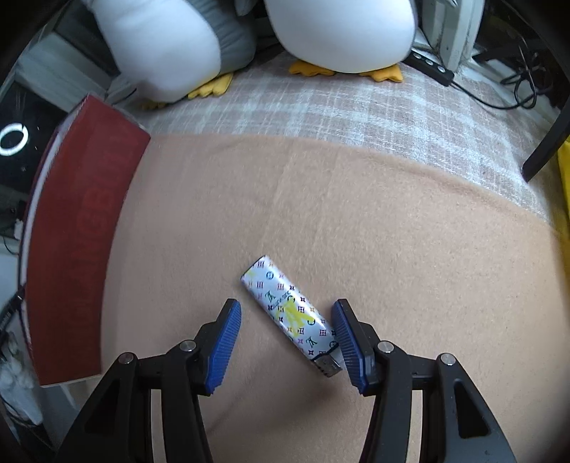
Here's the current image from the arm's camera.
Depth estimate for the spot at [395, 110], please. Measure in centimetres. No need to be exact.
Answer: ~13 centimetres
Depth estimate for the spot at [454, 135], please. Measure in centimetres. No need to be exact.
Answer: ~12 centimetres
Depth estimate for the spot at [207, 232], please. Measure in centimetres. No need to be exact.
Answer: ~15 centimetres
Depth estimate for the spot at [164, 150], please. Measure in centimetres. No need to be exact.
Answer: ~19 centimetres
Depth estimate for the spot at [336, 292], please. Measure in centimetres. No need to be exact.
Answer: ~13 centimetres
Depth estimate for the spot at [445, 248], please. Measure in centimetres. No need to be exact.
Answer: ~11 centimetres
